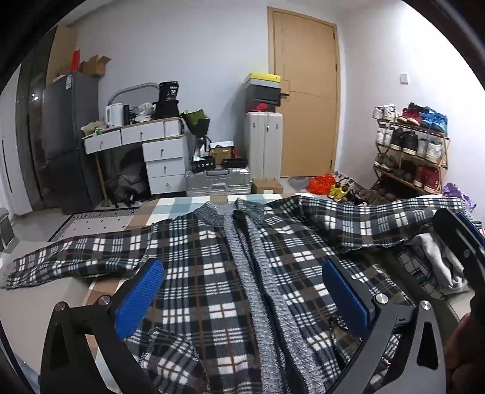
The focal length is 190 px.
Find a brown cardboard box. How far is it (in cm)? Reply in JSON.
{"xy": [261, 186], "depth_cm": 141.9}
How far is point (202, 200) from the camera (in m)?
0.625
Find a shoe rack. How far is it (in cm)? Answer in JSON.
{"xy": [382, 123], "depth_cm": 107.1}
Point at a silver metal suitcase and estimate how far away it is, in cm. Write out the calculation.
Pixel: (219, 181)
Edges: (186, 182), (250, 179)
Size in pixels = sqrt((250 - 186)^2 + (182 - 179)^2) = 64 px
Real size: about 45.2 cm
Distance from the camera = focal length * real size / size in pixels = 190 * 45.2 / 64 = 134.2 cm
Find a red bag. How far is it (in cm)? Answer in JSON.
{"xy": [319, 185], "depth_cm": 165.5}
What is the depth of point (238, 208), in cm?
53.9
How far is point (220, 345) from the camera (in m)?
0.206
